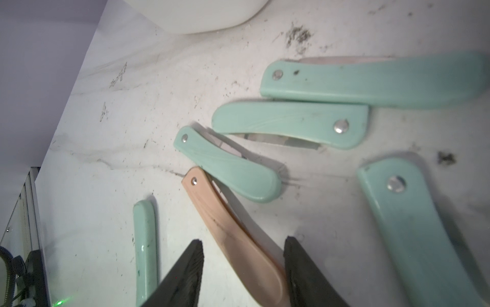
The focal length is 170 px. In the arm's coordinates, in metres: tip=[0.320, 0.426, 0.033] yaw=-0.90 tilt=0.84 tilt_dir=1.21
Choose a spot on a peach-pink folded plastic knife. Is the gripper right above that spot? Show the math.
Peach-pink folded plastic knife: at (231, 231)
Going straight down, the gripper lands at: (247, 246)
Gap right in the picture ≈ -0.011 m
Gap up in the picture ≈ 0.007 m
Picture right, in the arm's axes = (cos(yaw), sin(yaw)) = (cos(-0.90), sin(-0.90)) = (0.622, -0.783)
Picture up, in the arm's axes = (-sin(yaw), cos(yaw)) = (0.783, 0.622)
Move = gap right * picture right + gap up * picture up = -0.011 * (0.622, -0.783) + 0.007 * (0.783, 0.622) = (-0.001, 0.013) m
Target = tip + move = (0.320, 0.426) + (-0.001, 0.013) = (0.319, 0.439) m
Distance to move = sqrt((-0.001)^2 + 0.013^2) = 0.013 m
Lined up (within 0.02 m)? 0.013 < 0.02, so yes
